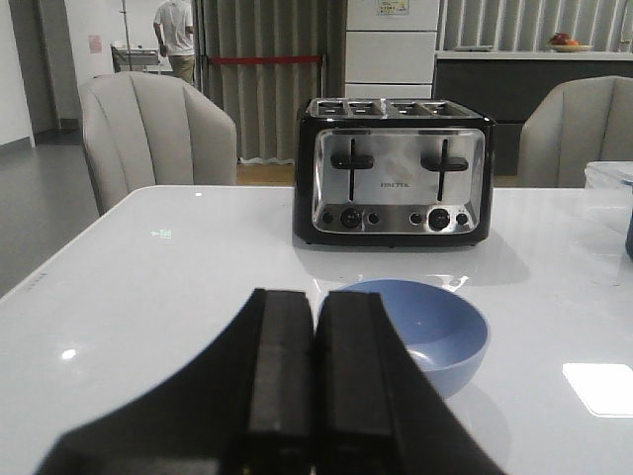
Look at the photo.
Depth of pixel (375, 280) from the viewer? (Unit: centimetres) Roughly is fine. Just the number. 45
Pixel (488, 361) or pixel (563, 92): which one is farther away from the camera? pixel (563, 92)
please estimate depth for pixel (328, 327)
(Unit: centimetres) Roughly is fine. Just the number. 10
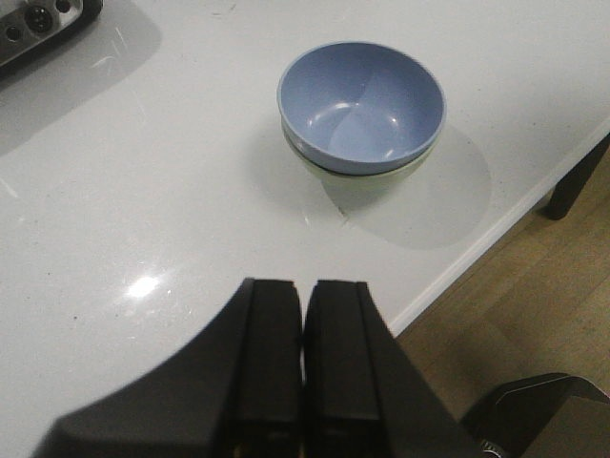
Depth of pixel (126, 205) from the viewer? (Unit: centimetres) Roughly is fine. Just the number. 43
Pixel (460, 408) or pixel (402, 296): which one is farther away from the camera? pixel (460, 408)
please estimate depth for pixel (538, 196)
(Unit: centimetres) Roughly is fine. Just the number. 39
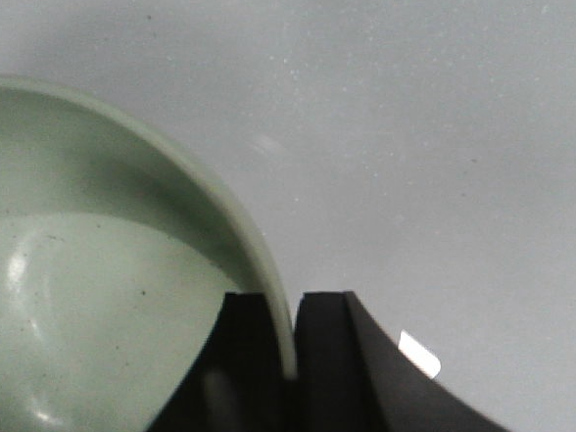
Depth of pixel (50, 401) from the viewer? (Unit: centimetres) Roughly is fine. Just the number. 15
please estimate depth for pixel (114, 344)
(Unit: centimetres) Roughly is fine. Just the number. 15
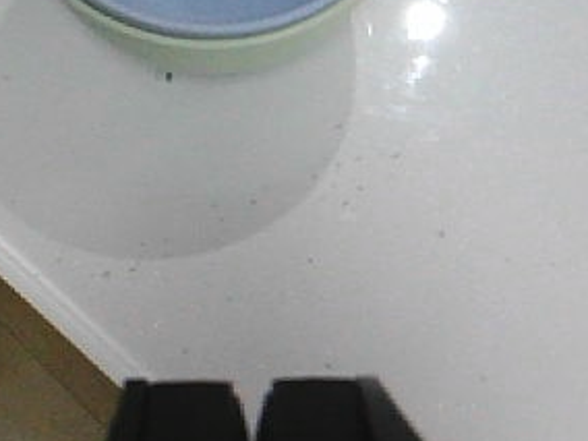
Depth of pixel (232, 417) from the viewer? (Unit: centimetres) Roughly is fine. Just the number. 10
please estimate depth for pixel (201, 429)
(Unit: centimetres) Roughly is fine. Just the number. 10
